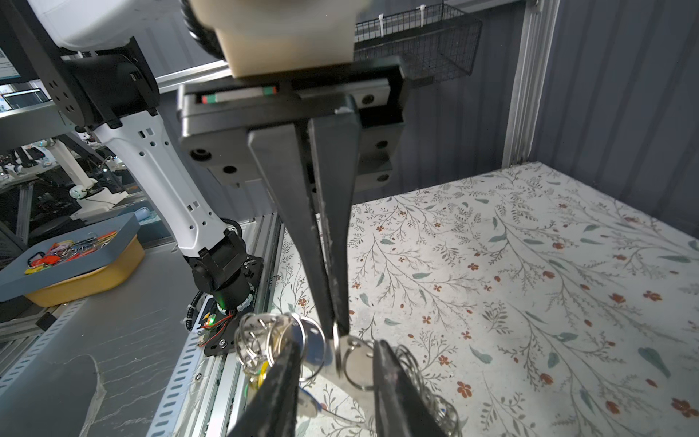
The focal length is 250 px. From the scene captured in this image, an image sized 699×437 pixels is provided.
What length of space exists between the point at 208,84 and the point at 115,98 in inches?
11.41

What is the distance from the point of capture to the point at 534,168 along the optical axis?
0.642m

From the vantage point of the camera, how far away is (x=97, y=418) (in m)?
0.359

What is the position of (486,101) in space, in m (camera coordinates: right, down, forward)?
(0.404, -0.282, 0.662)

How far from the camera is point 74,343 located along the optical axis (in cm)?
48.8

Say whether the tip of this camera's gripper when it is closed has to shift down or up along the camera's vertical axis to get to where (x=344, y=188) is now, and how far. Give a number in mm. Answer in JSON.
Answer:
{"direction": "up", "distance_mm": 59}

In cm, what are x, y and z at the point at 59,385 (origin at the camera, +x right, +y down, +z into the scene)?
(-47.5, 27.8, 41.9)

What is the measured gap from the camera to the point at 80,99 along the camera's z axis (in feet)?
0.883

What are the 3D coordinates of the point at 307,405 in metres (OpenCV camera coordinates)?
(-0.035, 0.215, 0.292)

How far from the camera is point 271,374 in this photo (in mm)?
75

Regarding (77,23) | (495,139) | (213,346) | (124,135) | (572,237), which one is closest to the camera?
(77,23)

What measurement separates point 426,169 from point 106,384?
825mm

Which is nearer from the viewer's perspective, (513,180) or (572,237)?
(572,237)

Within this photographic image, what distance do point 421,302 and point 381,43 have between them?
520 millimetres

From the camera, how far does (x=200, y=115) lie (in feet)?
0.318

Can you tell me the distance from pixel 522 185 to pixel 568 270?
26.5cm

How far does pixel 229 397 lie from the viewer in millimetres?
347

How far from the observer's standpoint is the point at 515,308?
359 millimetres

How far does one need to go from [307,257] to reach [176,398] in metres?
0.420

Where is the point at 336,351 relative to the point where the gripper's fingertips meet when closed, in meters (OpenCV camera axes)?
(0.001, 0.004, 0.009)

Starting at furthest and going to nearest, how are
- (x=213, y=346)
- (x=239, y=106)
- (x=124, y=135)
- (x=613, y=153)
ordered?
1. (x=613, y=153)
2. (x=213, y=346)
3. (x=124, y=135)
4. (x=239, y=106)

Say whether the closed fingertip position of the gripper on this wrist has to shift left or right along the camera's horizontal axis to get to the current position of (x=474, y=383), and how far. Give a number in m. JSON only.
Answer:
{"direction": "right", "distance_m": 0.168}

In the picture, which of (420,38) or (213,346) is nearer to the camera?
(213,346)

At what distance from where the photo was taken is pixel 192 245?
375 mm

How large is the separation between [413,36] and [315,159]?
1.988ft

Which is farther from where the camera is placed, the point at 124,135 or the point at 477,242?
the point at 477,242

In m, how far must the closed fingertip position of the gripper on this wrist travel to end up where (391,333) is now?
0.312
